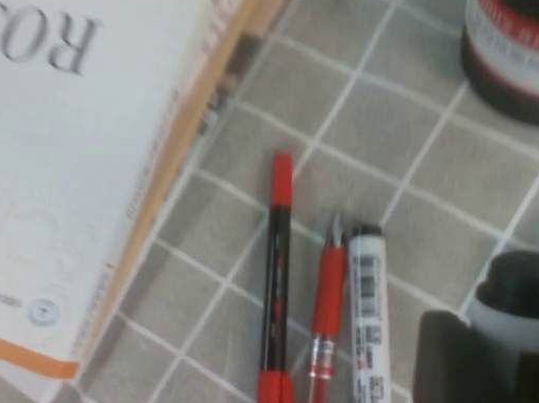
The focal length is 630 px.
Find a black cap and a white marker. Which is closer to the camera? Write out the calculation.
Black cap: at (538, 298), depth ≈ 10.2 cm
White marker: at (372, 382), depth ≈ 25.9 cm
Depths: 10.2 < 25.9
Closer: black cap
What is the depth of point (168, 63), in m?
0.298
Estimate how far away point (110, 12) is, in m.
0.308
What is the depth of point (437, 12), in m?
0.307
